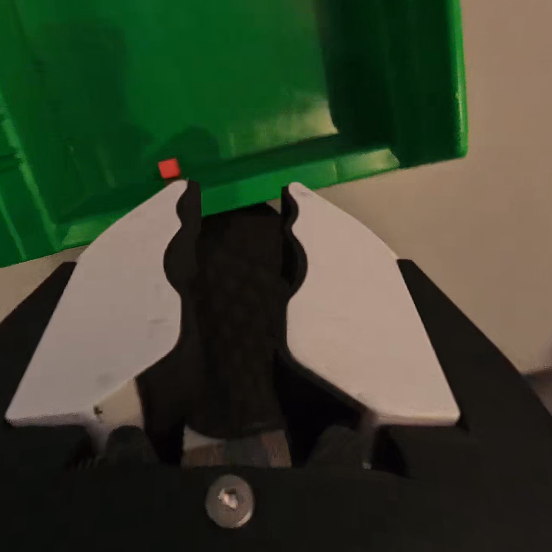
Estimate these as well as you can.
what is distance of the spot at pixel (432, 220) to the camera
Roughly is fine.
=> It's roughly 28 cm from the lens.
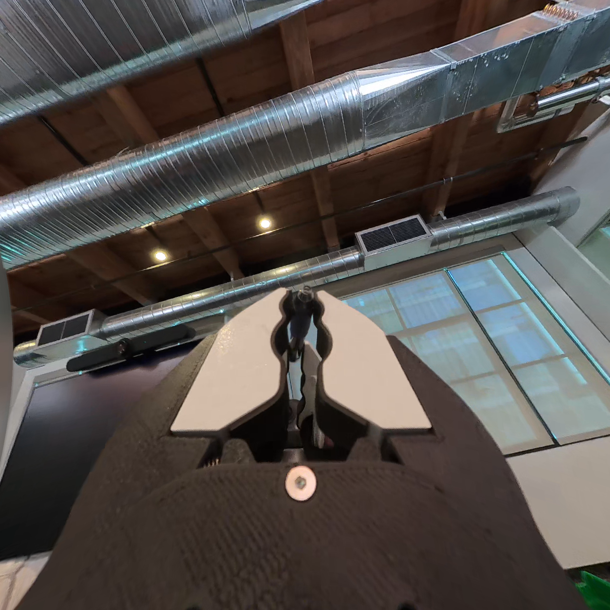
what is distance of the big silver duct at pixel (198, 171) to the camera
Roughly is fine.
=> It's roughly 164 cm from the lens.
